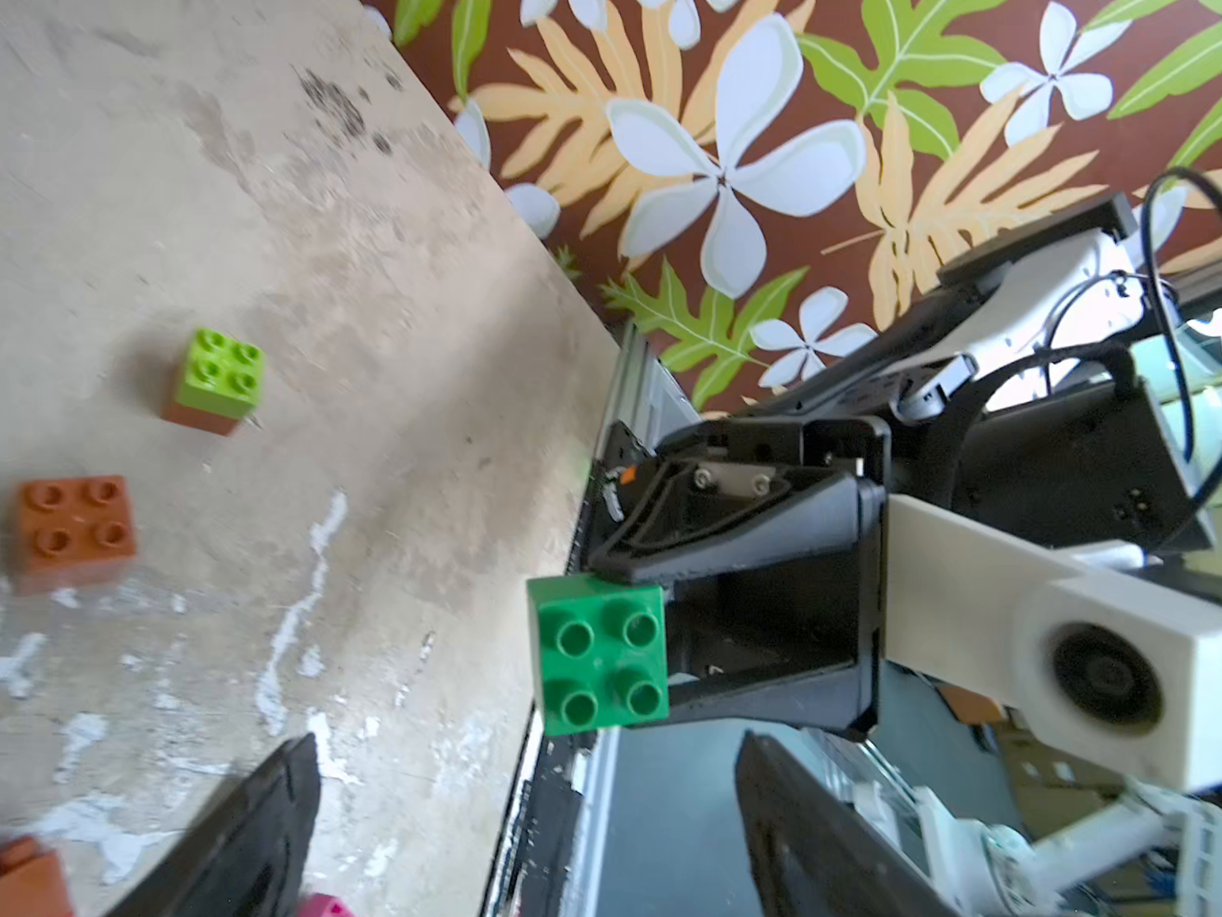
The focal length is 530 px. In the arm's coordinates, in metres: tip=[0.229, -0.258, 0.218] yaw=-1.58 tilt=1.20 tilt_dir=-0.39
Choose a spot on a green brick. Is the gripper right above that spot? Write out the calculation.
Green brick: at (596, 623)
Where the gripper would land: (186, 805)
Gap right in the image ≈ 0.026 m
Gap up in the image ≈ 0.031 m
Image right, in the arm's axes = (cos(yaw), sin(yaw)) = (cos(-1.58), sin(-1.58)) = (-0.009, -1.000)
Image up, in the arm's axes = (-sin(yaw), cos(yaw)) = (1.000, -0.009)
Move = gap right × image right + gap up × image up = 0.026 × (-0.009, -1.000) + 0.031 × (1.000, -0.009) = (0.031, -0.026) m
New position = tip + move = (0.229, -0.258) + (0.031, -0.026) = (0.260, -0.284) m
Distance to move = √(0.031² + (-0.026)²) = 0.040 m
Lined up (within 0.02 m)? 0.040 ≥ 0.02, so no
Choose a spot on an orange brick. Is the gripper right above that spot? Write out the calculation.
Orange brick: at (73, 520)
Where the gripper would land: (186, 805)
Gap right in the image ≈ -0.076 m
Gap up in the image ≈ 0.081 m
Image right, in the arm's axes = (cos(yaw), sin(yaw)) = (cos(-1.58), sin(-1.58)) = (-0.009, -1.000)
Image up, in the arm's axes = (-sin(yaw), cos(yaw)) = (1.000, -0.009)
Move = gap right × image right + gap up × image up = -0.076 × (-0.009, -1.000) + 0.081 × (1.000, -0.009) = (0.082, 0.075) m
New position = tip + move = (0.229, -0.258) + (0.082, 0.075) = (0.311, -0.183) m
Distance to move = √(0.082² + 0.075²) = 0.111 m
Lined up (within 0.02 m)? 0.111 ≥ 0.02, so no
